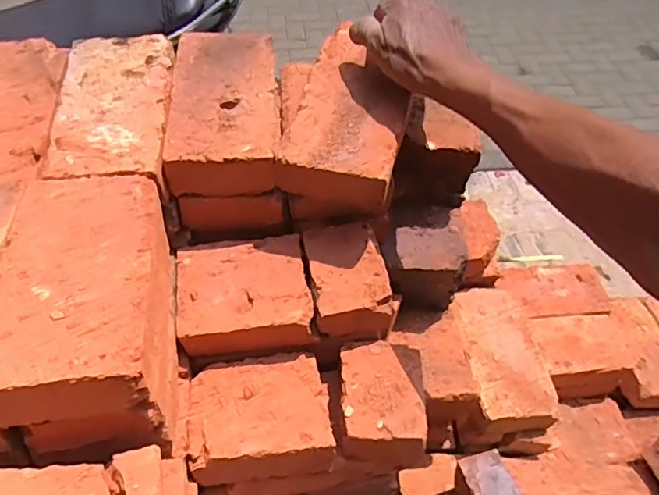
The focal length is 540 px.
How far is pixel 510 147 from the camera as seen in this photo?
1.282ft

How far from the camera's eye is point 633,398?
2.709 ft

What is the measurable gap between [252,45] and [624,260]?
16.21 inches

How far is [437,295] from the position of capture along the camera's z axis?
621 mm

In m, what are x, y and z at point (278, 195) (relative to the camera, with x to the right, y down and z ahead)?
(-0.048, -0.049, 0.514)

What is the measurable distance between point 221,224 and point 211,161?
0.273ft

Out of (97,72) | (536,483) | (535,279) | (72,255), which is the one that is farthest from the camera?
(535,279)

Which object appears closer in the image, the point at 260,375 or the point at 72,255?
the point at 72,255

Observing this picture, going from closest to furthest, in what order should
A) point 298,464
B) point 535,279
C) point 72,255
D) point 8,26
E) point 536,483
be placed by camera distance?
point 72,255 < point 298,464 < point 536,483 < point 535,279 < point 8,26

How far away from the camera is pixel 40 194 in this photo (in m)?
0.432

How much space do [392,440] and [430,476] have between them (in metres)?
0.239

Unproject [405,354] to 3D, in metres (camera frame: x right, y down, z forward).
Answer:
(0.073, 0.104, 0.520)

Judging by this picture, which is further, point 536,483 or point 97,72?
point 536,483

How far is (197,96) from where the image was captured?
20.21 inches

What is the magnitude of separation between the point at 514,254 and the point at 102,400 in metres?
1.705

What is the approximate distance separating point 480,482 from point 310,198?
13.97 inches

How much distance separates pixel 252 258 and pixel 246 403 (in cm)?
13.3

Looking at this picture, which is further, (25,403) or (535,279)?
(535,279)

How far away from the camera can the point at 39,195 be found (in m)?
0.431

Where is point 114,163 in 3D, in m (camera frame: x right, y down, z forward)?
(-0.183, -0.071, 0.458)

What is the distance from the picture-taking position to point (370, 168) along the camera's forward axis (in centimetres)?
45.7

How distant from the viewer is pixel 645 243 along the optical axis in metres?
0.309

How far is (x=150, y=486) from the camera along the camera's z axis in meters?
0.360
